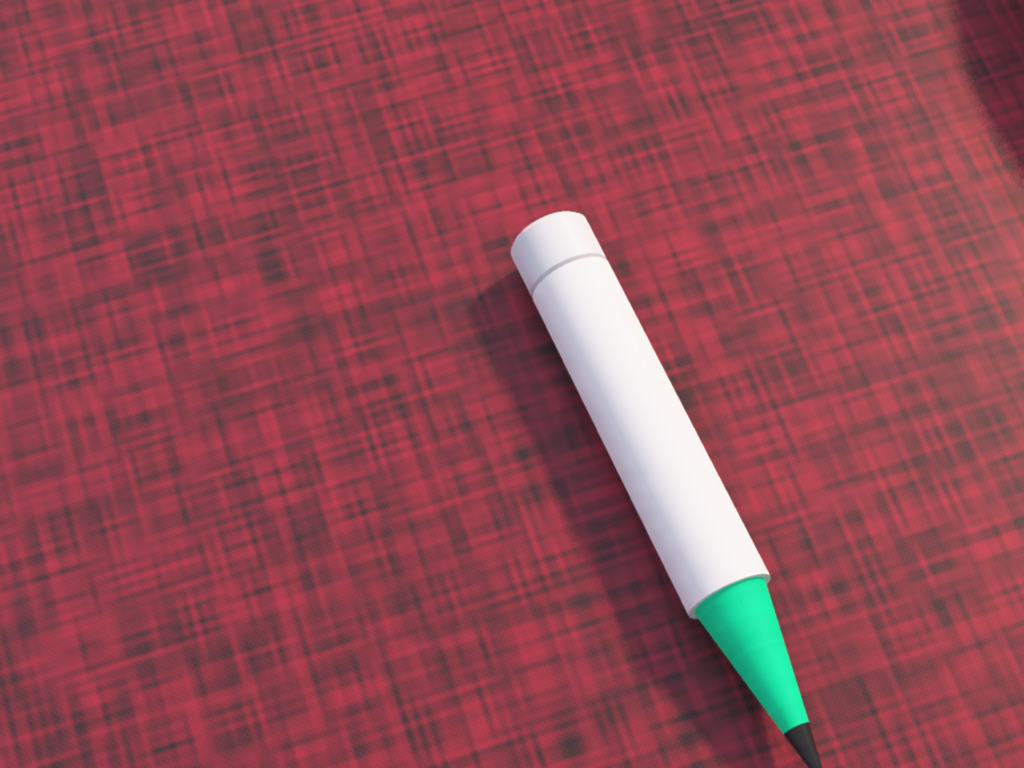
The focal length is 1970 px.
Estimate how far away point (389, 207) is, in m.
0.404
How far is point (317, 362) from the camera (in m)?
0.389
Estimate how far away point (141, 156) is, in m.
0.409
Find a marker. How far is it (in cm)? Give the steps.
Location: (661, 461)
Endpoints: (639, 513), (717, 474)
Span in pixels = √((717 - 639)² + (513 - 474)²) = 87 px
Actual span ≈ 1.6 cm
Depth = focal length × actual span / span in pixels = 1970 × 1.6 / 87 = 36.2 cm
